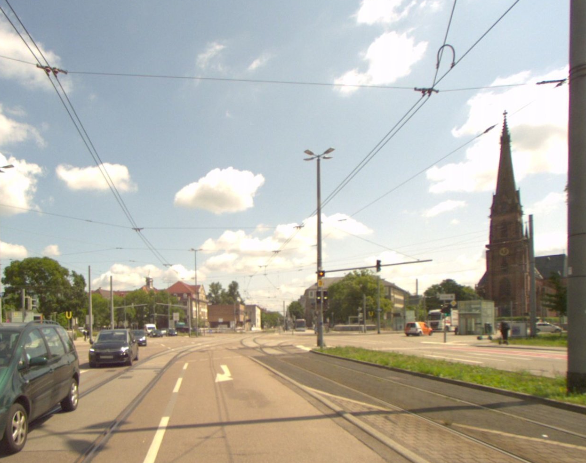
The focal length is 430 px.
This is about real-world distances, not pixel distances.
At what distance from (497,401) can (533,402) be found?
670 millimetres

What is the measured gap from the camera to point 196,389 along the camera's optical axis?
10.9m

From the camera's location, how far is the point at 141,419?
7023 mm

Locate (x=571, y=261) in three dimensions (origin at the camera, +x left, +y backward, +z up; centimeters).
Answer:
(-502, -926, -70)

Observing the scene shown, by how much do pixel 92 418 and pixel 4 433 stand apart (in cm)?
314

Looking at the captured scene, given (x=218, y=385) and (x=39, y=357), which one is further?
(x=218, y=385)

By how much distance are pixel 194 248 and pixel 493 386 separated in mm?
61826

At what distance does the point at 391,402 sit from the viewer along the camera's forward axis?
955cm

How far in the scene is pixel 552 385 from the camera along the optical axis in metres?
11.6

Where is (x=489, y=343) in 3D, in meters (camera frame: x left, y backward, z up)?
(-15.38, -37.16, -9.25)

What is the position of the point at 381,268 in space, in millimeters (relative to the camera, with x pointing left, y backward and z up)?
(-5907, -32221, -2812)

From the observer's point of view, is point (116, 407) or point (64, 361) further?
point (116, 407)

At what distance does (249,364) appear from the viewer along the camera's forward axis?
60.3 feet

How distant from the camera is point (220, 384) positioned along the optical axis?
12.1 metres

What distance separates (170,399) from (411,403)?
535 cm

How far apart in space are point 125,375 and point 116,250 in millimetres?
10093

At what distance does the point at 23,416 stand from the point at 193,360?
54.3 ft

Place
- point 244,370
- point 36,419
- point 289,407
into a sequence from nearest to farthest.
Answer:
point 36,419 < point 289,407 < point 244,370

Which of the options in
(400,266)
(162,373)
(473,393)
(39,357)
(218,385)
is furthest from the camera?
(400,266)

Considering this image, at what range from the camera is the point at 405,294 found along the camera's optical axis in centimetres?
7527

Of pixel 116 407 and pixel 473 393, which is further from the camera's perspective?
pixel 473 393

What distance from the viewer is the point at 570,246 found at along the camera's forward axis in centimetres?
937

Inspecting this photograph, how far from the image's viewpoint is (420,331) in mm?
55933
